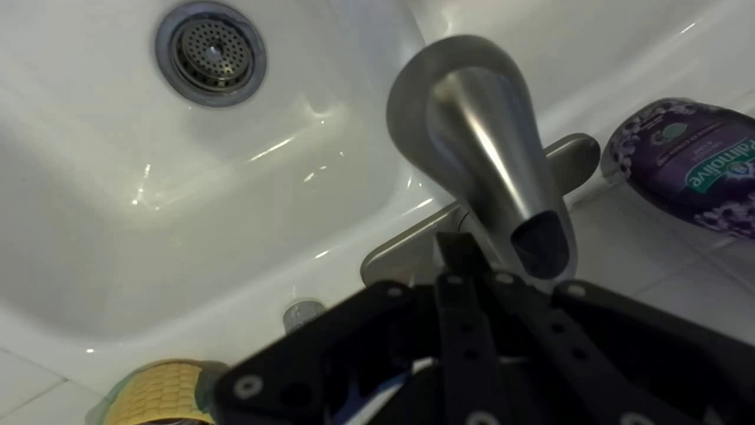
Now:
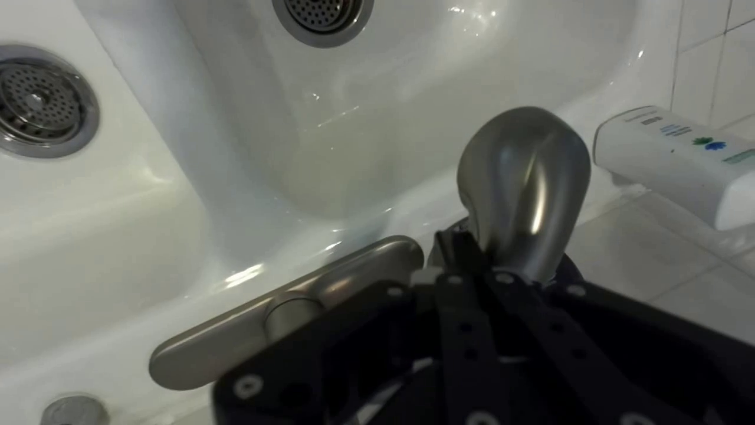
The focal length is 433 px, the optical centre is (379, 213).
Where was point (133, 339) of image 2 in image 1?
[347, 250]
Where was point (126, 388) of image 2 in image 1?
[341, 293]
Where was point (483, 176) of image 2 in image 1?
moved
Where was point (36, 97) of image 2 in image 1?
[213, 49]
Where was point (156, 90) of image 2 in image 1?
[362, 15]
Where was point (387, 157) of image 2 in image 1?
[547, 59]
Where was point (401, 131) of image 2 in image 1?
[555, 31]
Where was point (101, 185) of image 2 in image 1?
[270, 125]
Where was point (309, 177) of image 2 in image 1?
hidden
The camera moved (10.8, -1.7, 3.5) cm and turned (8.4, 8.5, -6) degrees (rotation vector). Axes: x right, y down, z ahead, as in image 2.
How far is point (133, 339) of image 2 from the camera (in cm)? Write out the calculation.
Match in image 1: (347, 250)
Lens distortion: small
Corrected for the turn = (347, 250) rotated by (-8.4, -8.5, 6) degrees = (272, 310)
Parallax in x = 272 - 133 = 139 px
Pixels from centre = 272 - 379 = -107 px
Depth = (focal length × move right - pixels from centre × move ahead) / parallax = (433 × 10.8 - (-107) × 3.5) / 139 = (4676.4 - (-374.5)) / 139 = 5050.9 / 139 = 36.3 cm
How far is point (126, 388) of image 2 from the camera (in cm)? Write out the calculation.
Match in image 1: (341, 293)
Lens distortion: small
Corrected for the turn = (341, 293) rotated by (-8.4, -8.5, 6) degrees = (260, 356)
Parallax in x = 260 - 126 = 134 px
Pixels from centre = 260 - 379 = -119 px
Depth = (focal length × move right - pixels from centre × move ahead) / parallax = (433 × 10.8 - (-119) × 3.5) / 134 = (4676.4 - (-416.5)) / 134 = 5092.9 / 134 = 38.0 cm
